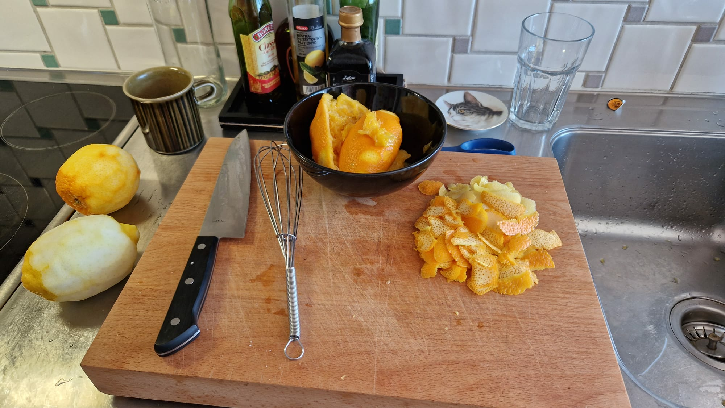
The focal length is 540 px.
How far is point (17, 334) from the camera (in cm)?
47.8
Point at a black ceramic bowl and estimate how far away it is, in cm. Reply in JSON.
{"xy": [374, 98], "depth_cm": 56.7}
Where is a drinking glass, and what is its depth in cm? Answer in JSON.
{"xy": [546, 66], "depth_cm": 66.6}
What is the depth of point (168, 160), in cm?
65.3
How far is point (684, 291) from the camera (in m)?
0.649
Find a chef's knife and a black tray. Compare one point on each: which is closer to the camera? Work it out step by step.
Chef's knife: at (206, 248), depth ≈ 48.5 cm
Black tray: at (266, 121), depth ≈ 66.5 cm
Compare the depths: 48.5 < 66.5
Answer: chef's knife
